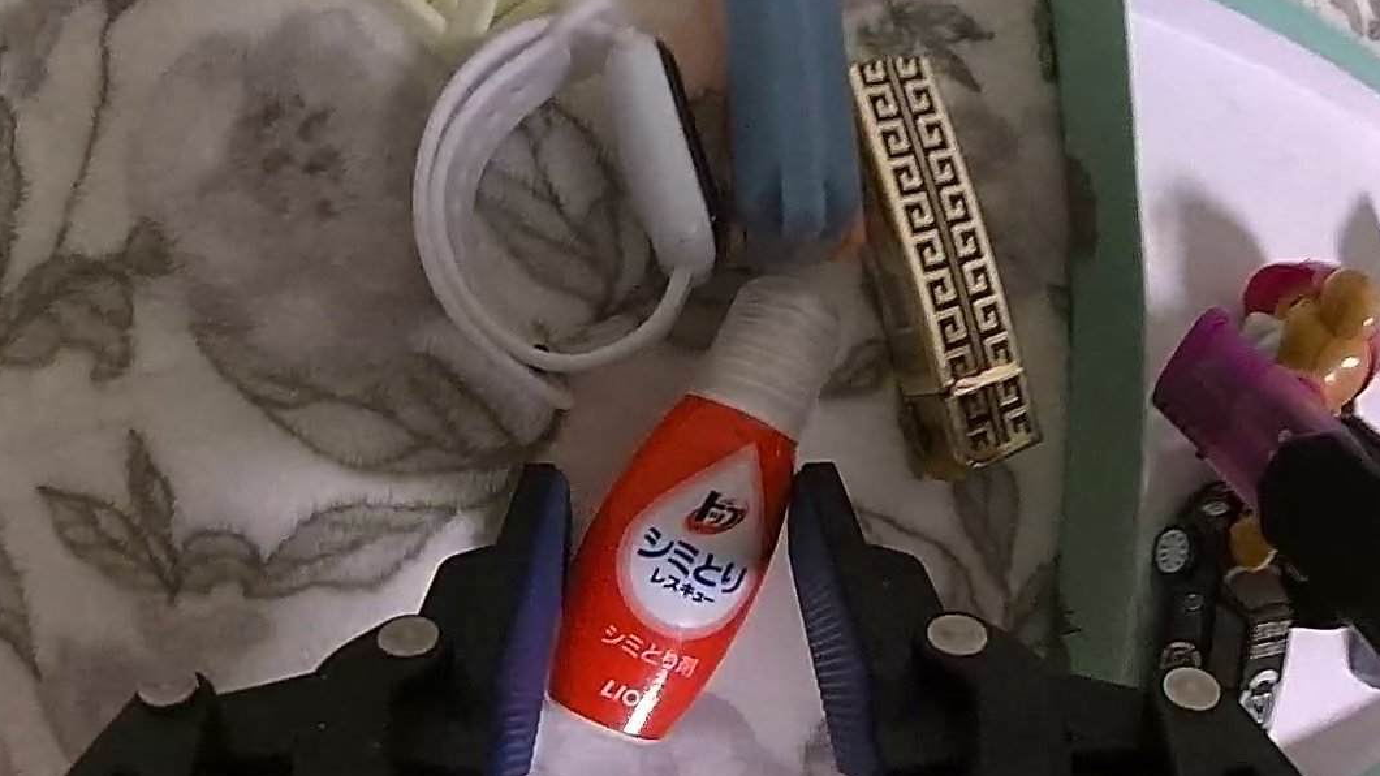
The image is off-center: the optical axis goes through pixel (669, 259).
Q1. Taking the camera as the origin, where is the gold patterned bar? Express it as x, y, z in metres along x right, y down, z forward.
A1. (0.047, -0.005, 0.139)

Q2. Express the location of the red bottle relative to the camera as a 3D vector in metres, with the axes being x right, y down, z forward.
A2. (0.000, 0.038, 0.106)

